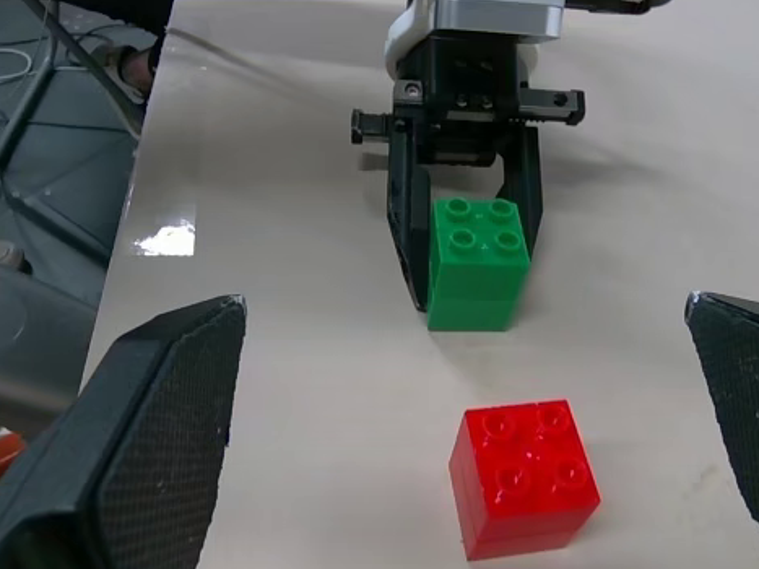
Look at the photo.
**Question:** How wide should I open the fingers to get around the green cube near (x=477, y=257)?
A) 0.052 m
B) 0.033 m
**Answer:** B) 0.033 m

**Question:** Longest visible extent of the green cube near (x=477, y=257)?
A) 0.014 m
B) 0.047 m
C) 0.026 m
**Answer:** B) 0.047 m

